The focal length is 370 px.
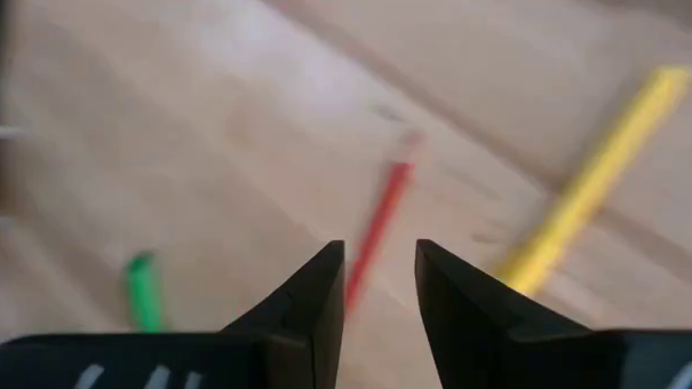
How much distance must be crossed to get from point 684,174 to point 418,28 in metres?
0.118

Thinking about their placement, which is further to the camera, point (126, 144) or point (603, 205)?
point (126, 144)

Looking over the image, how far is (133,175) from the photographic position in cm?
25.8

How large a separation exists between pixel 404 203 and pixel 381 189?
0.043 ft

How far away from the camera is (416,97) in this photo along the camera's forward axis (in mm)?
170

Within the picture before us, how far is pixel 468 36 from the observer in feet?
0.514

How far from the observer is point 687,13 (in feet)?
0.416

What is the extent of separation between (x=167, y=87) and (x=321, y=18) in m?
0.113

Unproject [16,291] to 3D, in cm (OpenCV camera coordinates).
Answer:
(-31.6, 9.3, 35.4)

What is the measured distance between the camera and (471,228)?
0.170 meters

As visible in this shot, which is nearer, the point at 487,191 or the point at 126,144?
the point at 487,191

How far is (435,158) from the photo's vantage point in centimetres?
17.1

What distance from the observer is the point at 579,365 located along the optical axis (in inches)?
1.63

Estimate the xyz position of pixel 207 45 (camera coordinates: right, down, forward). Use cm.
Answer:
(-8.0, -8.7, 21.3)

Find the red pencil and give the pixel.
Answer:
[375,232]

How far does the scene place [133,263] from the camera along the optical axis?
272 mm

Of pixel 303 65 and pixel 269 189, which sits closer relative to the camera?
pixel 303 65

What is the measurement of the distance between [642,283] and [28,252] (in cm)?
44.7
